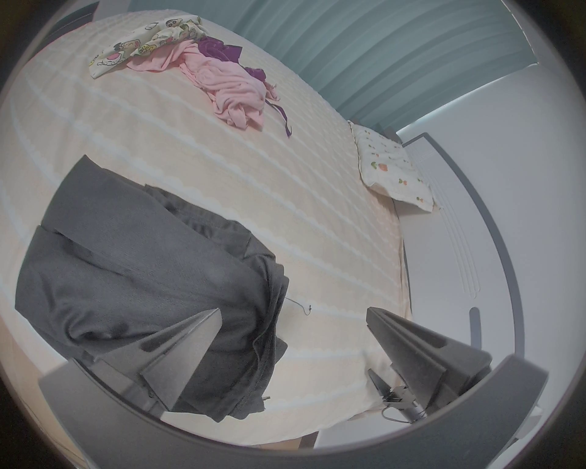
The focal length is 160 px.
Query: Estimate the camera's range to pixel x=427, y=254.
(A) 0.557 m
(B) 0.267 m
Result: A
Query: Between pixel x=333, y=135 and pixel x=384, y=114, how much farther out is the latter?
(A) 1.800 m
(B) 0.475 m
(C) 0.244 m
(D) 0.924 m
Result: B
Query: How far from the camera would you say pixel x=367, y=371 is?
(A) 0.850 m
(B) 0.269 m
(C) 0.579 m
(D) 0.395 m
Result: B
Query: How much distance lies between pixel x=438, y=232 and pixel x=206, y=145, point to point?
(A) 1.995 m
(B) 1.316 m
(C) 3.026 m
(D) 0.868 m
Result: D
Query: does pixel x=206, y=145 sit closer to the lens than pixel x=256, y=166 does
(A) No
(B) Yes
Result: B
Query: Give the 3D distance separating pixel x=427, y=254 and pixel x=384, y=114.
(A) 1.292 m
(B) 2.516 m
Result: A
Query: From this vantage point, how far off is pixel x=438, y=232?
(A) 0.551 m
(B) 0.306 m
(C) 0.990 m
(D) 1.780 m
Result: A
